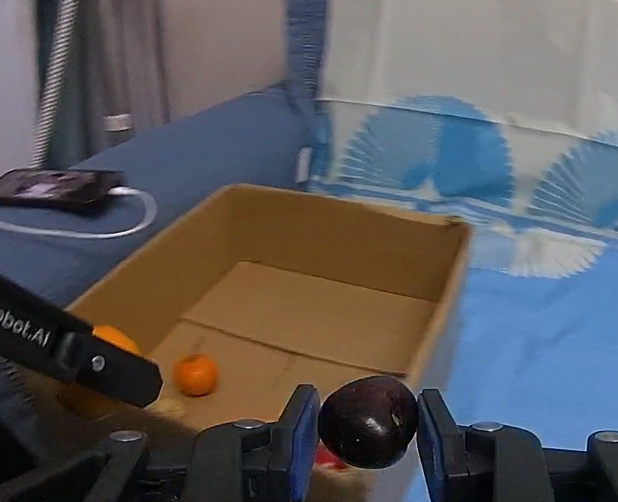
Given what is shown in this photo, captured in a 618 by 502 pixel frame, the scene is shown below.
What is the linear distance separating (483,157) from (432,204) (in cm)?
10.8

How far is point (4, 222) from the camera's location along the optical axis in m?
0.505

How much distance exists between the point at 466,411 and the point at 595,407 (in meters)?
0.130

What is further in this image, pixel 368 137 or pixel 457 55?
pixel 368 137

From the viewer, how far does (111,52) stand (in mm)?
968

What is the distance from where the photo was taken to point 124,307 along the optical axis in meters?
0.502

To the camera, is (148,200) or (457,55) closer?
(148,200)

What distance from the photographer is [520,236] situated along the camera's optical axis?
2.503ft

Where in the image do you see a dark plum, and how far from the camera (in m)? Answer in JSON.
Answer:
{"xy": [368, 420], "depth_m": 0.131}

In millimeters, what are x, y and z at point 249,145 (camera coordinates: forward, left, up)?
(767, 84, 145)

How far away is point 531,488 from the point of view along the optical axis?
0.071 metres

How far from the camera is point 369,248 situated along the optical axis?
1.991 ft

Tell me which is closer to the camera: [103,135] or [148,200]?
[148,200]

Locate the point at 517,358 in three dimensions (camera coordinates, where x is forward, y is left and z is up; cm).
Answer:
(54.9, -21.7, -11.2)

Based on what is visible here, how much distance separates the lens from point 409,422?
0.133m

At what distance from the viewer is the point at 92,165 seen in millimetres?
647

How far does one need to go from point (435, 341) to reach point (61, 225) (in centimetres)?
36.9

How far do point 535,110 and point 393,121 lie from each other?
215 millimetres
